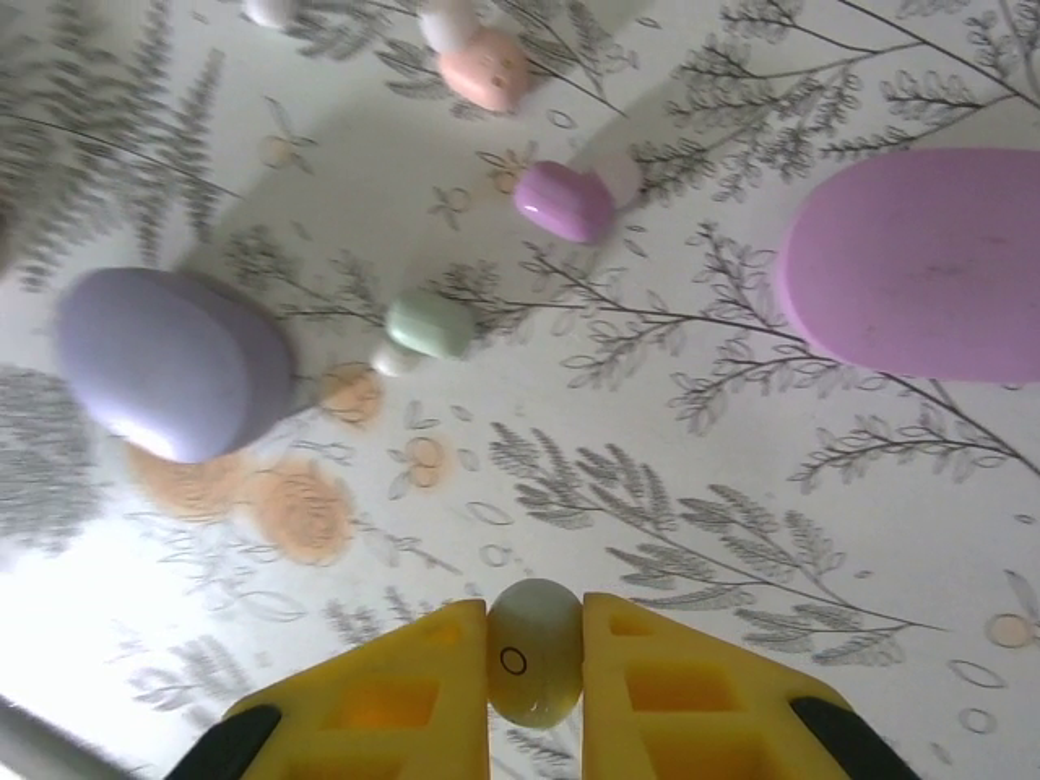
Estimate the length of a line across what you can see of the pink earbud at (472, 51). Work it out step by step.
Actual size ≈ 1.5 cm
Edge pixels: (446, 82), (492, 29)
Size in the image = √((492 - 446)² + (82 - 29)²) = 70 px
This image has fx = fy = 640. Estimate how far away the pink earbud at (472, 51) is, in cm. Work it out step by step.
Depth = focal length · actual size / size in the image = 640 · 1.5 / 70 = 13.7 cm
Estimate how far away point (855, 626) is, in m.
0.15
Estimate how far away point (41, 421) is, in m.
0.20
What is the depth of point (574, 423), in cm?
15.5
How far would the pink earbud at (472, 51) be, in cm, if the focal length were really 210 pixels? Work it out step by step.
Depth = focal length · actual size / size in the image = 210 · 1.5 / 70 = 4.5 cm
